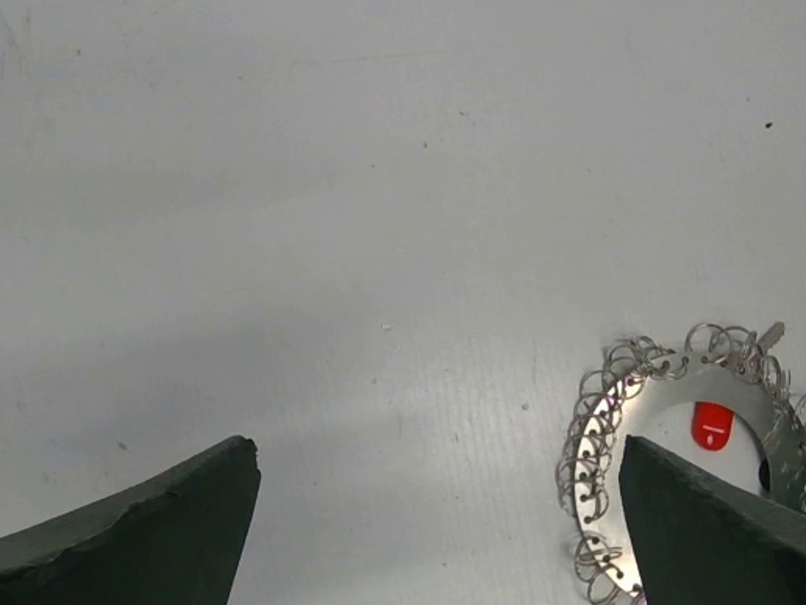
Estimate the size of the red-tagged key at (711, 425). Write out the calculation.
Real span ≈ 2.5 cm
Edges: (707, 450), (716, 405)
Span in the image = sqrt((716 - 707)^2 + (450 - 405)^2) = 46 px
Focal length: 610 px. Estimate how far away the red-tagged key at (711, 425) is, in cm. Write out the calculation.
Distance = focal length * real span / span in the image = 610 * 2.5 / 46 = 33.2 cm
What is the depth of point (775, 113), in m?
0.36
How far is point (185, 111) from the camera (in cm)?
29.6
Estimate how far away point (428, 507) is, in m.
0.30
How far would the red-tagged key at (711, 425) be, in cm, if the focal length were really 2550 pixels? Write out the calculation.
Distance = focal length * real span / span in the image = 2550 * 2.5 / 46 = 138.6 cm
